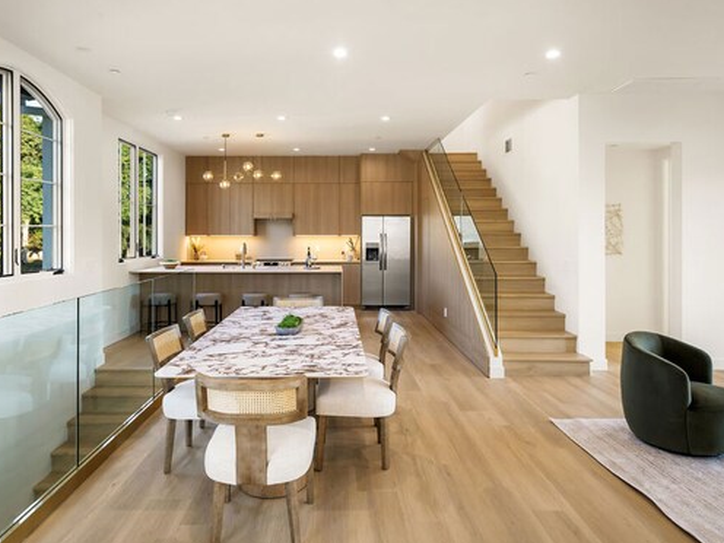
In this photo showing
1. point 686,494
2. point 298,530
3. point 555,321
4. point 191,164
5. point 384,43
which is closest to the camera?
point 298,530

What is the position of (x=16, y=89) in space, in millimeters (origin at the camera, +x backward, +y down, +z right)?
(-4183, -1664, -3164)

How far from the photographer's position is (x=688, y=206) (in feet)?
19.0

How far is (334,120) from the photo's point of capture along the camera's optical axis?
274 inches

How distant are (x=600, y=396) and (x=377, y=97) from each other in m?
3.97

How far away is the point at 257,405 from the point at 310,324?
1.63 m

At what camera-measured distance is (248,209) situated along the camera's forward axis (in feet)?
32.8

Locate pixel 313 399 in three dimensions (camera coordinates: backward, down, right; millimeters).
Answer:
(-3274, 875, -342)

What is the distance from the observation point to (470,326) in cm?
607

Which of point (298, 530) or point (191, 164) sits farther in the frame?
point (191, 164)

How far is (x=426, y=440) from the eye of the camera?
3635 mm

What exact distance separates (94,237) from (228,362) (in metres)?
3.82

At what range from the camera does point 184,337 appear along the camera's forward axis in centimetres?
416

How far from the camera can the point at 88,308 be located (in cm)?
339

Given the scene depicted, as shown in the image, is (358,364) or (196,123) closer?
(358,364)

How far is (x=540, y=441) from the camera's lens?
367cm

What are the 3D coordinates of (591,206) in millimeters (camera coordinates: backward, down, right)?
(-5618, -738, 2589)

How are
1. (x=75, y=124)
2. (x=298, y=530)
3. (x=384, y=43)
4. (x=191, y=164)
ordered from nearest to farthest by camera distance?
(x=298, y=530)
(x=384, y=43)
(x=75, y=124)
(x=191, y=164)

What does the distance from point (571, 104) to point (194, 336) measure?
4.91 m

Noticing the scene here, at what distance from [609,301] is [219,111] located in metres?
6.01

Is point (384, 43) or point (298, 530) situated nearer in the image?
point (298, 530)

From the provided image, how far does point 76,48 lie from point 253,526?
414 centimetres

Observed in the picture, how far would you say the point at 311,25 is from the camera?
12.0ft
